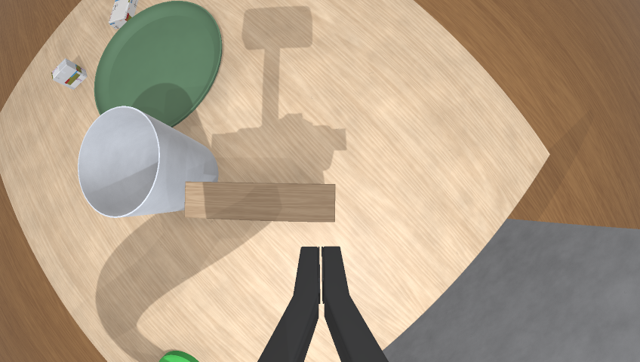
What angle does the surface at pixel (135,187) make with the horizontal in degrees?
Approximately 89°.
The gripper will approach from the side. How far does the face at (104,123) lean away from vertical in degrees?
Approximately 0°.
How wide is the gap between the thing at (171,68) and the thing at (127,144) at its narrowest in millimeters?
Approximately 18 mm.
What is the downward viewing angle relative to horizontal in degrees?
Approximately 86°.
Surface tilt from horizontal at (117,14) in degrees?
Approximately 0°.
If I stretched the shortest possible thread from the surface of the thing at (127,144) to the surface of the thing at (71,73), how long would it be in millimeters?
Approximately 269 mm.
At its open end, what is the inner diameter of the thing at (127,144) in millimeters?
Approximately 109 mm.
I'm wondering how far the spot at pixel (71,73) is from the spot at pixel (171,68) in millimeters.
Approximately 225 mm.
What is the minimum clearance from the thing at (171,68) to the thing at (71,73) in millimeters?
Approximately 53 mm.
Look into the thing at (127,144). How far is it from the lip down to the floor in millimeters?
Approximately 178 mm.
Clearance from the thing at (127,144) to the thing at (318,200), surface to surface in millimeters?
Approximately 28 mm.
